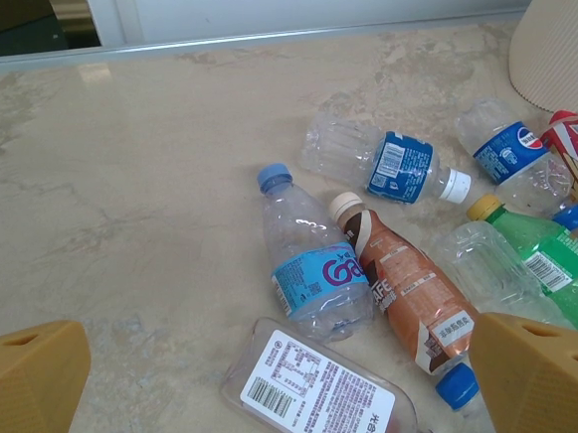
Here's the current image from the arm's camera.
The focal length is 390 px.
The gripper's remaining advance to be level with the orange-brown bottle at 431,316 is 14.0 cm.
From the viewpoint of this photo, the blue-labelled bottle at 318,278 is 29.4 cm away.
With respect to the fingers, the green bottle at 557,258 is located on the right.
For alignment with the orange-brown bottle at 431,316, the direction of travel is right.
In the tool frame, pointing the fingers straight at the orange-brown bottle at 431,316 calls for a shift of 11.2 cm to the right and 12.9 cm down.
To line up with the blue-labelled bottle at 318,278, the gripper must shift right.
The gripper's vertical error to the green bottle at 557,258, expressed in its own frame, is 11.1 cm down.
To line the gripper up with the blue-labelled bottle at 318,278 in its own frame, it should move 3.4 cm to the right and 11.6 cm down.
